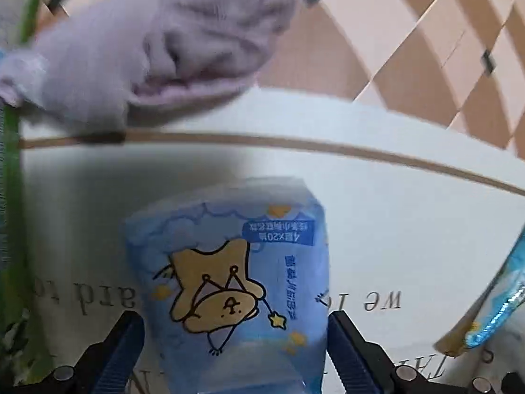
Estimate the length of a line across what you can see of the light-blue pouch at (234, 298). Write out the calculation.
True size ≈ 6.6 cm
Endpoints: (145, 306), (328, 290)
Size in pixels = √((328 - 145)² + (306 - 290)²) = 184 px
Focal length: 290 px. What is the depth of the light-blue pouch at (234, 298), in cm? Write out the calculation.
Distance from the camera = focal length · true size / size in pixels = 290 · 6.6 / 184 = 10.4 cm
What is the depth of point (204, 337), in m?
0.101
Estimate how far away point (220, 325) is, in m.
0.100
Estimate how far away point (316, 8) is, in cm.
8.9
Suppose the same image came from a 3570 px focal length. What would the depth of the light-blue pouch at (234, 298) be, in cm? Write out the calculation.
Distance from the camera = focal length · true size / size in pixels = 3570 · 6.6 / 184 = 128.1 cm
